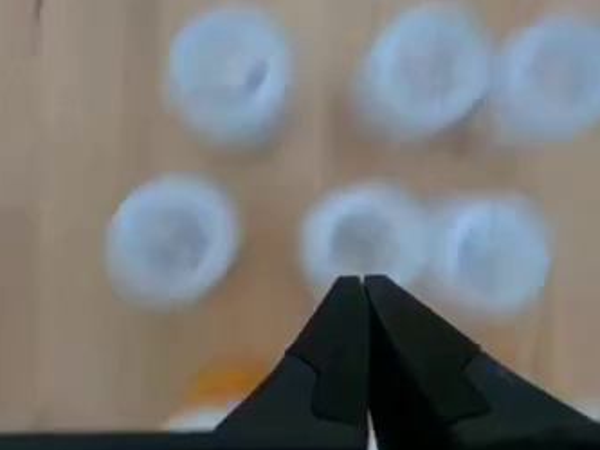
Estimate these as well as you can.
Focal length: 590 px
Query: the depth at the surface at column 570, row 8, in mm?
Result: 209 mm
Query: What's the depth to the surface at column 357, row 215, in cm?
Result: 15.3 cm
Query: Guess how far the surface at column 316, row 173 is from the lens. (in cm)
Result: 20.8 cm
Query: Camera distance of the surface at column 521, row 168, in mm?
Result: 210 mm
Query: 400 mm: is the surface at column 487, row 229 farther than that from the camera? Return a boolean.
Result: False
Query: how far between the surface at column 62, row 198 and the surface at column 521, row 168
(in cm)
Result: 25.8 cm
